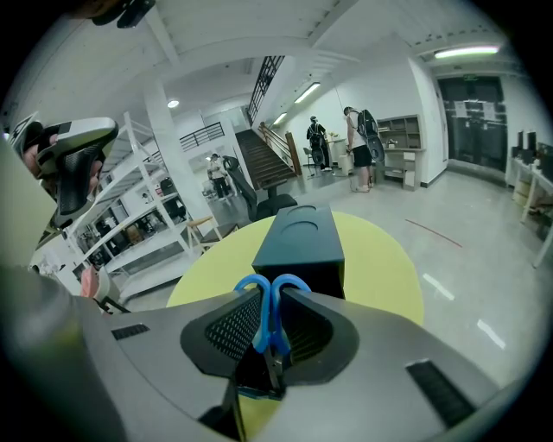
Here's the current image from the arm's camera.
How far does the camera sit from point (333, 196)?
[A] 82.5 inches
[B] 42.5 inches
[A]
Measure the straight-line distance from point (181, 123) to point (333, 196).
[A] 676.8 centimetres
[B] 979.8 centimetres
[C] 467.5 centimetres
[A]
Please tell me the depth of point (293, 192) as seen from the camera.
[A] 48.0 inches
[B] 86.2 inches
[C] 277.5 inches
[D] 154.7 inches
[B]
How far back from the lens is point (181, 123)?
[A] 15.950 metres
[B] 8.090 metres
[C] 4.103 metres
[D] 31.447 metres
[C]
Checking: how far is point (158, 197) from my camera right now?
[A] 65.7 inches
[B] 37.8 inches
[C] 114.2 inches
[B]
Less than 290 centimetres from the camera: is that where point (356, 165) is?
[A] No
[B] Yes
[B]
